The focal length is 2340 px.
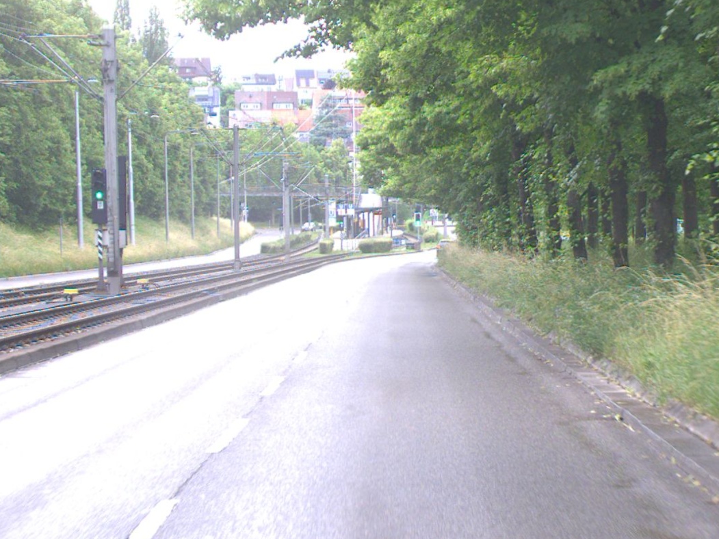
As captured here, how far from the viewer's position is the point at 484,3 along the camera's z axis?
35.3 metres

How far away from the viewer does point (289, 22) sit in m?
31.0

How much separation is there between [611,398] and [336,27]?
10492mm

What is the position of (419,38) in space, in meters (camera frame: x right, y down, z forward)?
(0.90, -3.50, 35.66)

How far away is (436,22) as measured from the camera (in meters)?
35.4

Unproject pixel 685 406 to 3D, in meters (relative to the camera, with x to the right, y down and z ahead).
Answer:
(2.63, 1.10, 18.91)

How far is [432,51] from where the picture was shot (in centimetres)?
3160

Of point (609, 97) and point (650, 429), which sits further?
point (609, 97)

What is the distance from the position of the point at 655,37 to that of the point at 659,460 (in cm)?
1467

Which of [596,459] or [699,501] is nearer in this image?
[699,501]

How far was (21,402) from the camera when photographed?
71.2 ft

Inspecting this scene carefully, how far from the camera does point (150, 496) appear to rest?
13.7 metres

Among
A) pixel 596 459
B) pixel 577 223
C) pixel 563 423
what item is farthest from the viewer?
pixel 577 223

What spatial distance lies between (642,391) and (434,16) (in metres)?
14.8

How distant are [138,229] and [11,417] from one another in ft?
151

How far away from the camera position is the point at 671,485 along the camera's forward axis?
47.4 feet

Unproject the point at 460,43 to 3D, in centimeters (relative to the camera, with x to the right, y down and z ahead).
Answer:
(137, -304, 3169)

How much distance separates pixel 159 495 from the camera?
13.7 m

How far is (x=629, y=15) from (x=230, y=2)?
6.68 meters

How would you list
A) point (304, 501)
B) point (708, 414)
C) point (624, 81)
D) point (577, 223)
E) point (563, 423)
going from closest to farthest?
point (304, 501) → point (708, 414) → point (563, 423) → point (624, 81) → point (577, 223)

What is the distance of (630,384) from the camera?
2289 cm

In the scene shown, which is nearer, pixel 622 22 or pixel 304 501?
pixel 304 501

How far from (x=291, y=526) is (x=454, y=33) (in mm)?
23614
